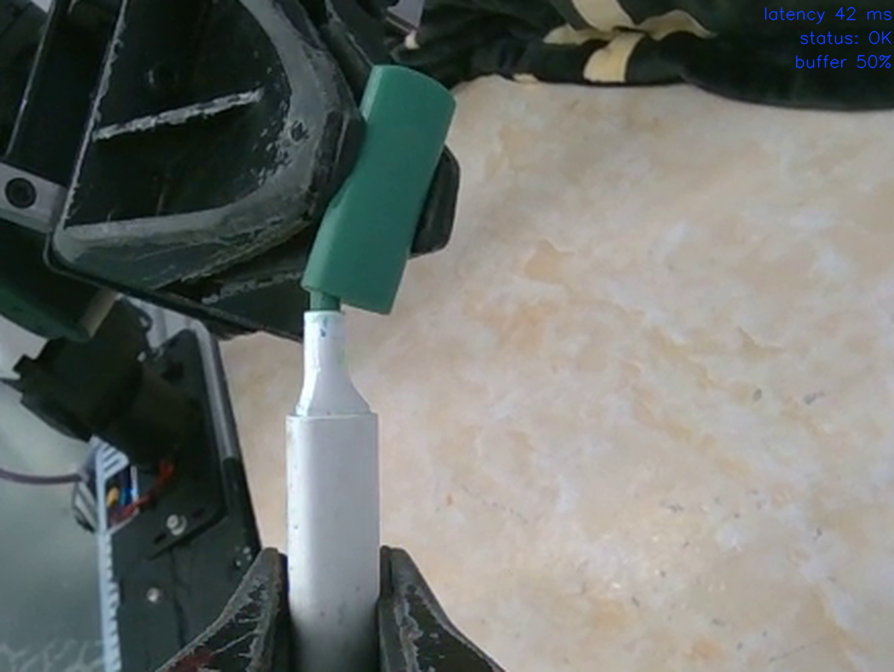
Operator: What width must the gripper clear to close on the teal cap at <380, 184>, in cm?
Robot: 1.0
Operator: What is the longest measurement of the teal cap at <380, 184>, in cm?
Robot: 3.1
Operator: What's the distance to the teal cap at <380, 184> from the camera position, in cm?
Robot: 11.5
